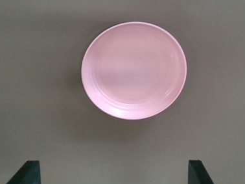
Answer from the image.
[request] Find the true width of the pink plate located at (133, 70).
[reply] 20.0 centimetres
